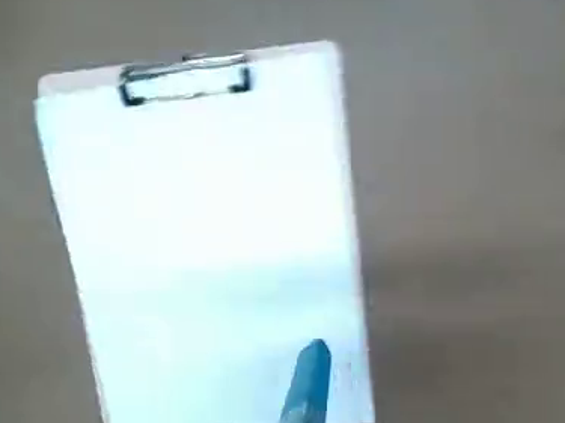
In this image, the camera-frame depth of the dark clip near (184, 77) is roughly 17.1 inches.
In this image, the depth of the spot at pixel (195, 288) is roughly 17.8 inches.
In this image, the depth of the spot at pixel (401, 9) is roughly 16.4 inches.
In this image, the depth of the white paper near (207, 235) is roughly 17.6 inches.
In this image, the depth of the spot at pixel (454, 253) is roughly 16.9 inches.
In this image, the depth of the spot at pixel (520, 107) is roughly 16.3 inches.
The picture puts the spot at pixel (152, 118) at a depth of 17.4 inches.
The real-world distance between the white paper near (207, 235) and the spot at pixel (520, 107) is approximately 9.7 inches.
